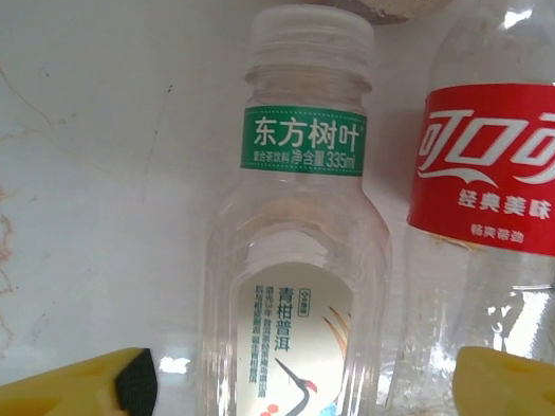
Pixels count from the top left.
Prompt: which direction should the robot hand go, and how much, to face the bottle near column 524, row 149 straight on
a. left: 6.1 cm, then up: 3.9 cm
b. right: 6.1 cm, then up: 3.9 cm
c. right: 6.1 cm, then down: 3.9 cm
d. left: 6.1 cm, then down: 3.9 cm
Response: b.

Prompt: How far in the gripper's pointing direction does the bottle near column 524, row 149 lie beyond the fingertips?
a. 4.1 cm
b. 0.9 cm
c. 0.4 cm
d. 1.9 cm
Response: a.

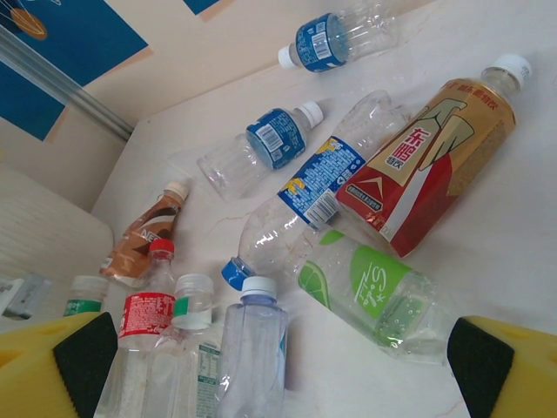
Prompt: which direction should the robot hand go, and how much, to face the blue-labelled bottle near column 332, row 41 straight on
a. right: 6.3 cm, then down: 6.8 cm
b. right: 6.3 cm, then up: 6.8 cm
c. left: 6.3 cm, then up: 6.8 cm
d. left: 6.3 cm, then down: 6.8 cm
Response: b.

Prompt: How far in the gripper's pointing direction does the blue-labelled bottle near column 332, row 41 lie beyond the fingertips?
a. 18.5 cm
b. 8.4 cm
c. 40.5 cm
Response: c.

